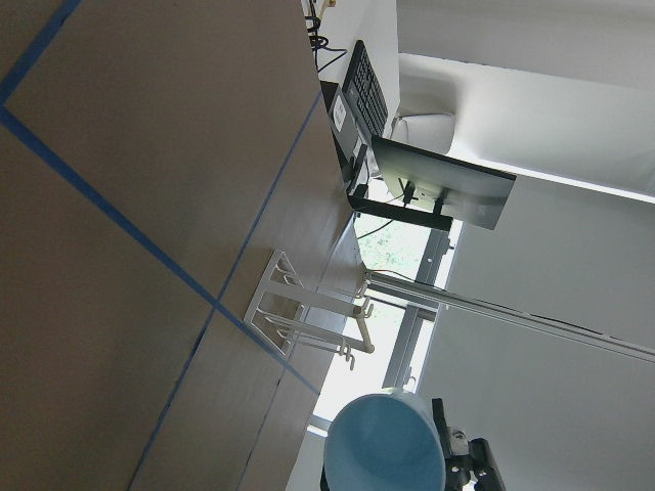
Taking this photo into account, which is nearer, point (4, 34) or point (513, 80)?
point (4, 34)

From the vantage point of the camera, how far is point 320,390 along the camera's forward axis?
1.35 metres

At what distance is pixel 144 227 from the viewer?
18.78 inches

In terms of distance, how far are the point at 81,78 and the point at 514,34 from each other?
2302mm

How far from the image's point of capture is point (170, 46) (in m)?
0.44

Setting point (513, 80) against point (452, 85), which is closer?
point (513, 80)

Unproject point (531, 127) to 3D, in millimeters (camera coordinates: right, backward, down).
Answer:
(1046, -2443, -621)

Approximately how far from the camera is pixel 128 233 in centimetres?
45.7

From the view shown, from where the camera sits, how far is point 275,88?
0.65 meters

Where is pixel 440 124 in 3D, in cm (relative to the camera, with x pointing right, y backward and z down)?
(58.2, -246.1, -64.1)

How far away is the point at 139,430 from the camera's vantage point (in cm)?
56.1

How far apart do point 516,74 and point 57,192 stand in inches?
87.81

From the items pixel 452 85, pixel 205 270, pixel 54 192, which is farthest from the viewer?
pixel 452 85

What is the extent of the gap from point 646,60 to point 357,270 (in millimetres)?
1682

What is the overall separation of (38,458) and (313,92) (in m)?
0.61

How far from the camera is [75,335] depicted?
426 millimetres

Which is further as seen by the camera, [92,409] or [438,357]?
[438,357]

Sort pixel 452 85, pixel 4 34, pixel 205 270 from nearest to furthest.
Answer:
pixel 4 34, pixel 205 270, pixel 452 85

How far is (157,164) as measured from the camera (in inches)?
18.46

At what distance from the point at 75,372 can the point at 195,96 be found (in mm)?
296

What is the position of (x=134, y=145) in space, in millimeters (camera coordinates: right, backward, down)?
(-176, -434, -94)

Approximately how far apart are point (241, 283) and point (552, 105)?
209.6 cm

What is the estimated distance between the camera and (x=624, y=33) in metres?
2.10
